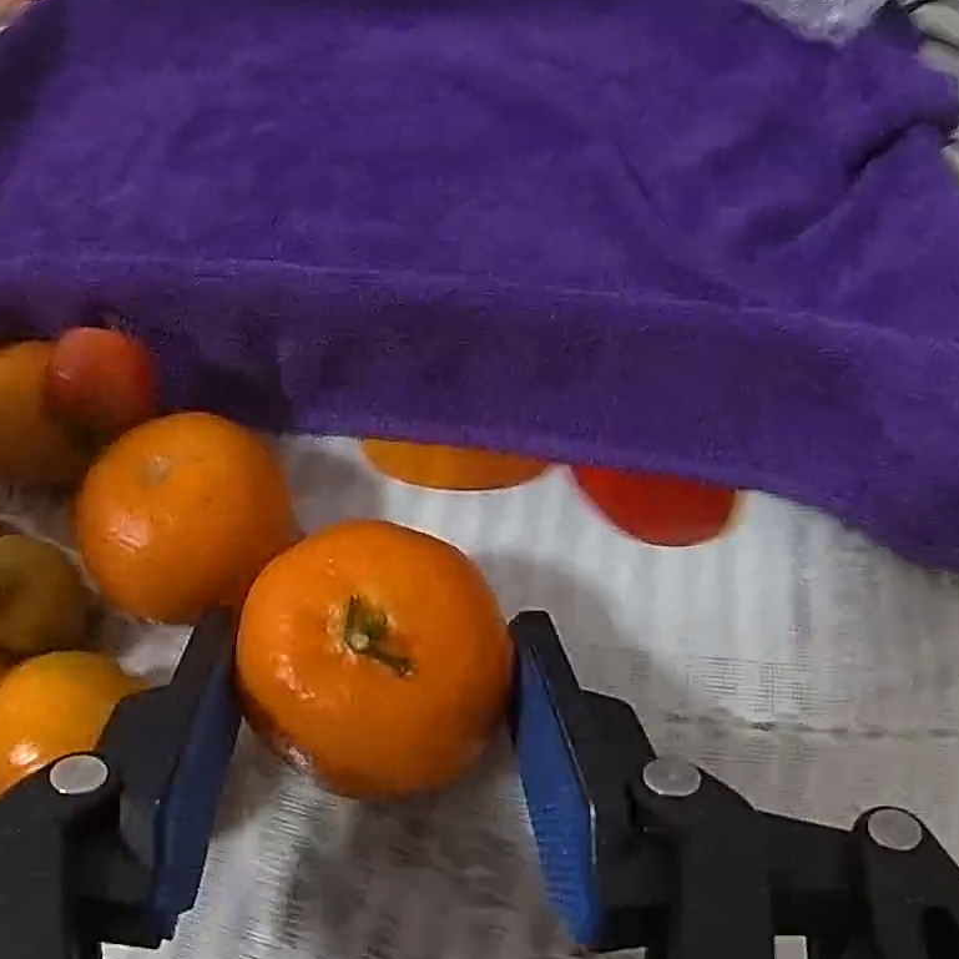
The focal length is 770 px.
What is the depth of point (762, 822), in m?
0.065
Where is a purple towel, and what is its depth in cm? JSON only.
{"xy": [535, 197], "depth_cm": 19.3}
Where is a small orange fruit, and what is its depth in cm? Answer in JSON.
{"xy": [369, 647], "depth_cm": 9.9}
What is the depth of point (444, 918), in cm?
10.4
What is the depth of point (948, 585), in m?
0.122
